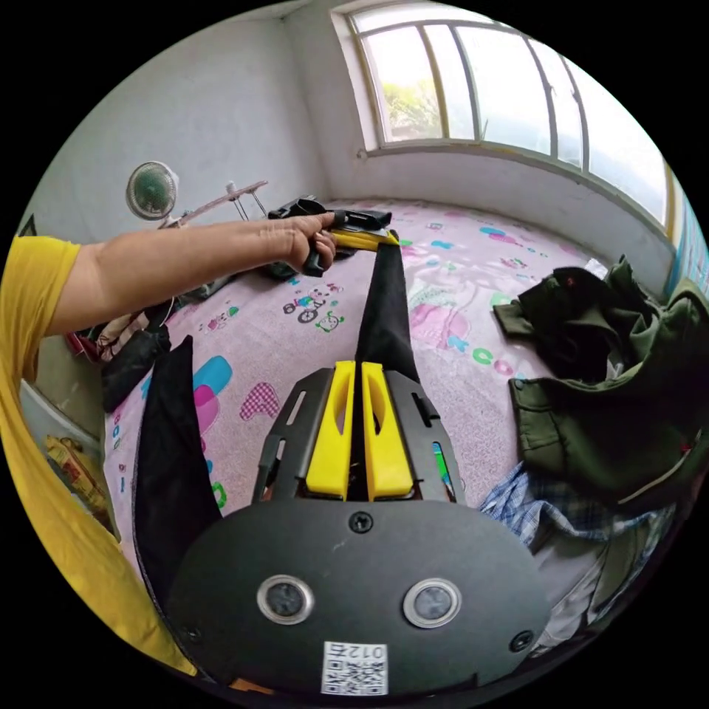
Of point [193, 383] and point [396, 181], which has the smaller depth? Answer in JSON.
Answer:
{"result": "point [193, 383]"}
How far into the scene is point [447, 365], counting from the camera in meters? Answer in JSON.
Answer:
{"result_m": 0.340}
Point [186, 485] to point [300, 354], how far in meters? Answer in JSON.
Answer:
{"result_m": 0.333}
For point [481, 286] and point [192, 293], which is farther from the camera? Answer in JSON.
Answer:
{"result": "point [192, 293]"}
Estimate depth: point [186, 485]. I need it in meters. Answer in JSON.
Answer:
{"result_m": 0.249}
